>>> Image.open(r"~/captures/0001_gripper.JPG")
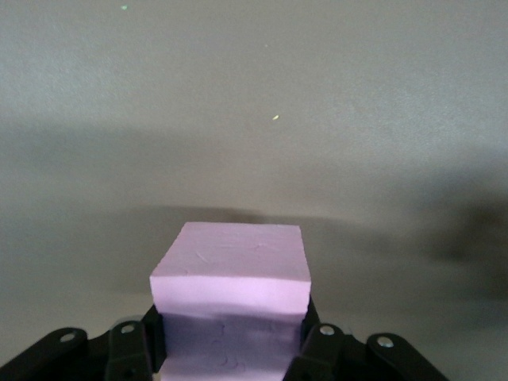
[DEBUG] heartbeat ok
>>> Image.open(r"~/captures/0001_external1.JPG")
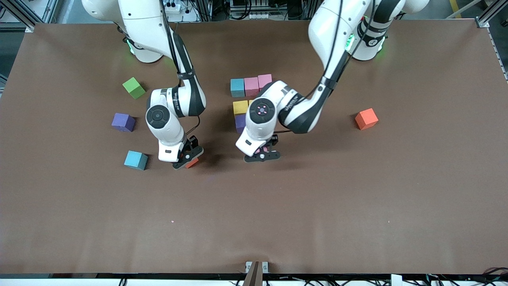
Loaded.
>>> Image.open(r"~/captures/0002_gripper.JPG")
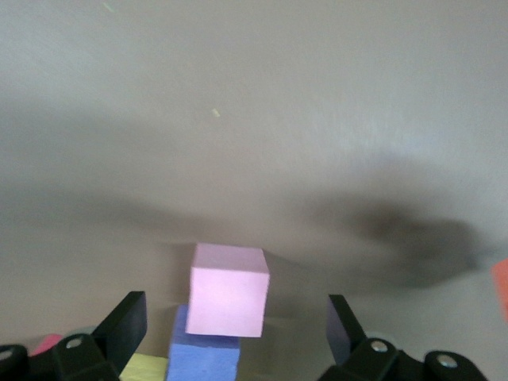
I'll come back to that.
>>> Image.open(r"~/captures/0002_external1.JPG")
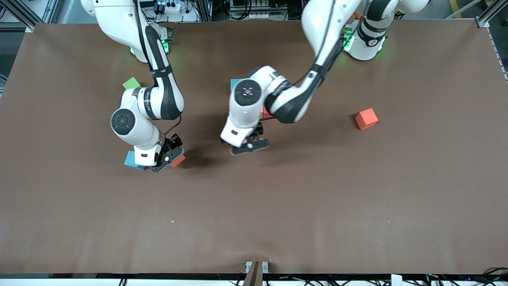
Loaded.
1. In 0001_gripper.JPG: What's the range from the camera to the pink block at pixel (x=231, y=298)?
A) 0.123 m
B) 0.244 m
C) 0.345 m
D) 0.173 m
A) 0.123 m
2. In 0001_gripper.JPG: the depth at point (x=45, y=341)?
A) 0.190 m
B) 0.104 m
B) 0.104 m
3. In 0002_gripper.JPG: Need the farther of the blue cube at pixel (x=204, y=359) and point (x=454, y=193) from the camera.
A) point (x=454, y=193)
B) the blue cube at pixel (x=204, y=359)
A) point (x=454, y=193)
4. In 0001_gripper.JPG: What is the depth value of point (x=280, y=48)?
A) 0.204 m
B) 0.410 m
A) 0.204 m
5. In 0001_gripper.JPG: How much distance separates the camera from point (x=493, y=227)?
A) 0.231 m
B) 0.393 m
A) 0.231 m
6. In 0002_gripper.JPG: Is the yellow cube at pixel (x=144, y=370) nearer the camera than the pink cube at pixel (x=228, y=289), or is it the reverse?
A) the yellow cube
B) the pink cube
B) the pink cube
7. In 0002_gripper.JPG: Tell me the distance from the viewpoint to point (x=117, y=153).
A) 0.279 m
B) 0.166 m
A) 0.279 m
